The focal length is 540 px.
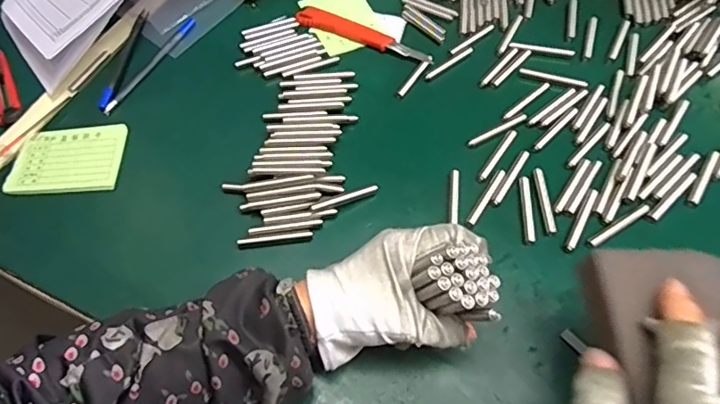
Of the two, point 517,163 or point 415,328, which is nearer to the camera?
point 415,328

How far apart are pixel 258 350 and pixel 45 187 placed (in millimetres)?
274

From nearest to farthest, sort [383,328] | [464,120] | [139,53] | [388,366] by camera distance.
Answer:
[383,328] → [388,366] → [464,120] → [139,53]

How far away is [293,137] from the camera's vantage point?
46.6 cm

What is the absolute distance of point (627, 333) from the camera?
282 mm

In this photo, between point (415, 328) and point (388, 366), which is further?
point (388, 366)

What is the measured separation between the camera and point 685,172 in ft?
1.470

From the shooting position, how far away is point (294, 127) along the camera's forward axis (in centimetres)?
47.2

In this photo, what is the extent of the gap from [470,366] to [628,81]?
0.305 m

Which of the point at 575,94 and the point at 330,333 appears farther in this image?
the point at 575,94

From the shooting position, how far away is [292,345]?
12.60 inches

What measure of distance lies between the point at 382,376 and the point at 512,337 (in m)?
0.092

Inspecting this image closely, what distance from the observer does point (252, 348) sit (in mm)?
317

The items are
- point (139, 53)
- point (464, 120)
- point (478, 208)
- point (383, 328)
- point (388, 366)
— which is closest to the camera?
point (383, 328)

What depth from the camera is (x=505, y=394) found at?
14.28 inches

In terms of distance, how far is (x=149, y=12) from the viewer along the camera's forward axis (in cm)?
57.5

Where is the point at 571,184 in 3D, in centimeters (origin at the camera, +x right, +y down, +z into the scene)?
(16.6, -1.5, 44.2)

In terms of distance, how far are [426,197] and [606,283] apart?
0.570 feet

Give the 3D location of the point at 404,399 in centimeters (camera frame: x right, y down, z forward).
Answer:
(2.8, 12.7, 36.0)

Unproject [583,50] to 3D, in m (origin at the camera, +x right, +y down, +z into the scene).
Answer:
(0.211, -0.145, 0.525)

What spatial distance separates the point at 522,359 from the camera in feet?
1.225

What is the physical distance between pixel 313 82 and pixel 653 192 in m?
0.299

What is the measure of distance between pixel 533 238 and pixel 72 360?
319 mm
